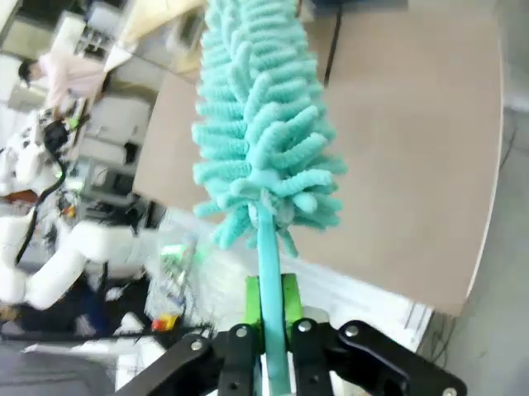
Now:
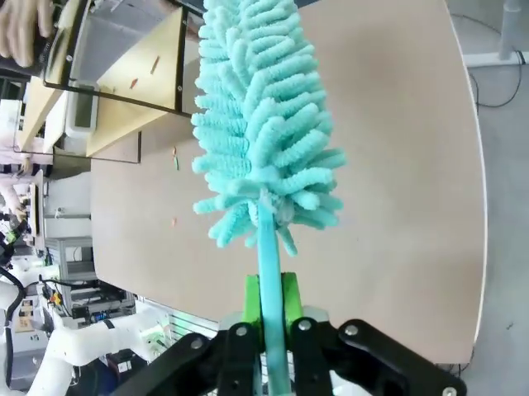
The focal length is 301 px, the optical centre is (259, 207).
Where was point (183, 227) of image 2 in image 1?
hidden
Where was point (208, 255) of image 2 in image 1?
hidden
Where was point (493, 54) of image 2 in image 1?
out of view
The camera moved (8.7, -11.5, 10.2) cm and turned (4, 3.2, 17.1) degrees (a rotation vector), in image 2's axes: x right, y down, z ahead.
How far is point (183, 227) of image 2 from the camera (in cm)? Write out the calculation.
In image 1: hidden, so can't triangulate
Depth by eye ≈ 81.8 cm
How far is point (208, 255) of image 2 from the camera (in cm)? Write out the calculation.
In image 1: hidden, so can't triangulate
Depth by eye ≈ 73.6 cm
